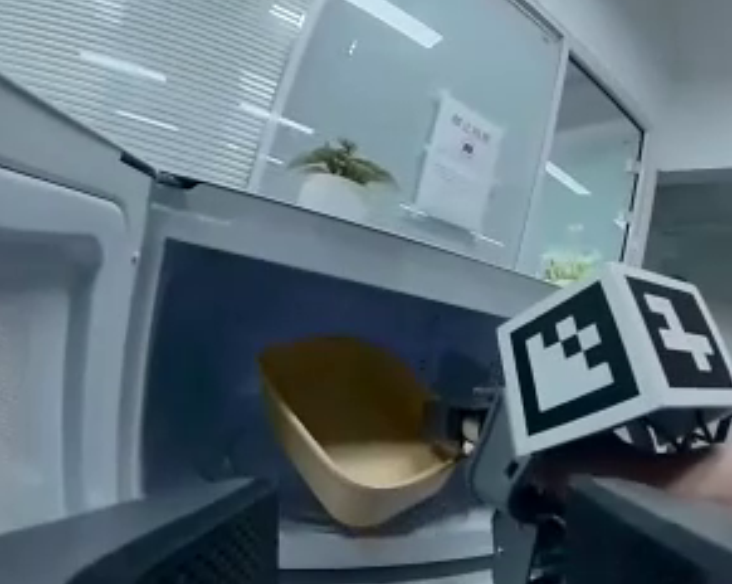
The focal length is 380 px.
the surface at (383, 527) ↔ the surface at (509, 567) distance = 12.2 cm
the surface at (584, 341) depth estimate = 13.3 cm
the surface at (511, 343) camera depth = 16.7 cm
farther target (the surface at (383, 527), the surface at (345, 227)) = The surface at (383, 527)
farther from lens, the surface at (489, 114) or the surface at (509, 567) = The surface at (489, 114)
